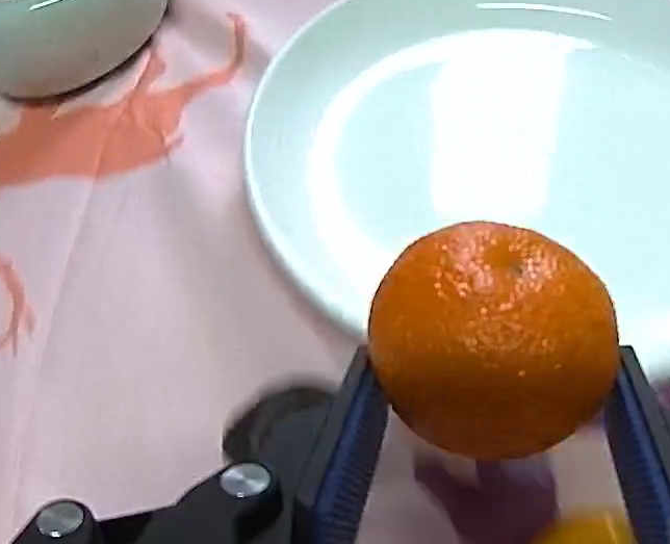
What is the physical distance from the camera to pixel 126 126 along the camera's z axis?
0.32 m

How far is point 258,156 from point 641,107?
0.615 feet

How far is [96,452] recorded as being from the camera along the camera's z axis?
0.746 feet

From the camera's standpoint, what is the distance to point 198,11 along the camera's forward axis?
369 millimetres

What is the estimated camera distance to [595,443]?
205mm

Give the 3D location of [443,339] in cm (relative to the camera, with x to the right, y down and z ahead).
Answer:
(1.7, 1.1, 9.8)

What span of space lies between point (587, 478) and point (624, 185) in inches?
5.27

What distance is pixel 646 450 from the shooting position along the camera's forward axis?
8.3 cm

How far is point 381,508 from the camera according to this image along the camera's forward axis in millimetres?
206

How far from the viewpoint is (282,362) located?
0.786 ft

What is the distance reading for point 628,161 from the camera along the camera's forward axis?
0.877 feet

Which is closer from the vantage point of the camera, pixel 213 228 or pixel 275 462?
pixel 275 462

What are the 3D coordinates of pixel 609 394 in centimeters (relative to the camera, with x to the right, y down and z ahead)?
(4.8, 2.3, 10.6)

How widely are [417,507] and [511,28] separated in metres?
0.25

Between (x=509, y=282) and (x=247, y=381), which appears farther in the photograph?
(x=247, y=381)

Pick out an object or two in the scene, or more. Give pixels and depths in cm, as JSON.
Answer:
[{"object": "lidded white bowl", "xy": [67, 6], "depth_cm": 30.6}, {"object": "white plate", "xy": [389, 79], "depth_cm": 30.8}]

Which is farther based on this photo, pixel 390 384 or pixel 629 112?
pixel 629 112
